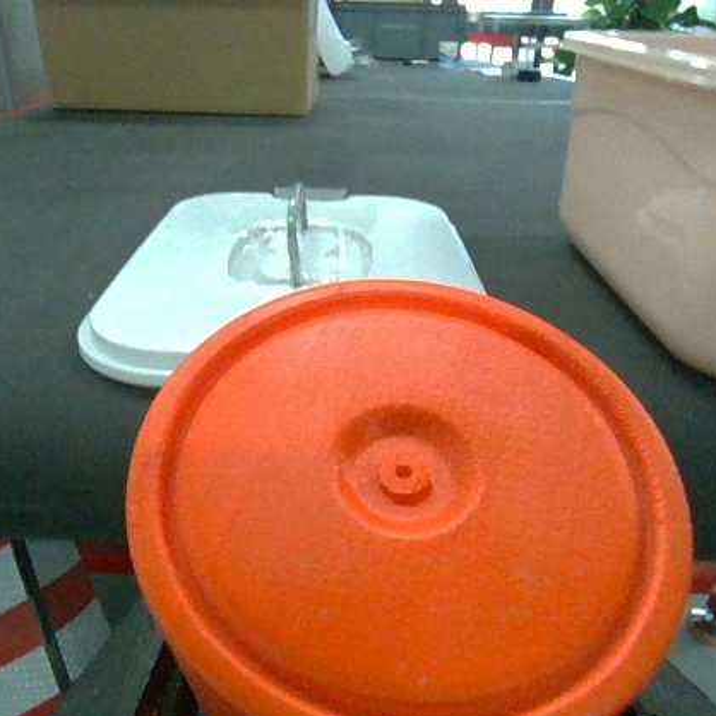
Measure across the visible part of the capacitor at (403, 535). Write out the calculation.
Actual span: about 4.8 cm
Endpoints: (176, 657), (643, 408)
Apparent span = sqrt((643 - 176)^2 + (657 - 408)^2) = 529 px
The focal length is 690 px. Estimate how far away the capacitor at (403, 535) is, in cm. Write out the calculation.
Depth = focal length * actual span / apparent span = 690 * 4.8 / 529 = 6.3 cm
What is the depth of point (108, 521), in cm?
34.7
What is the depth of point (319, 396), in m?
0.063
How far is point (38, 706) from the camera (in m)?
0.782
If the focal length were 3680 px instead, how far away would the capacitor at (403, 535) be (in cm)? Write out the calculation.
Depth = focal length * actual span / apparent span = 3680 * 4.8 / 529 = 33.4 cm
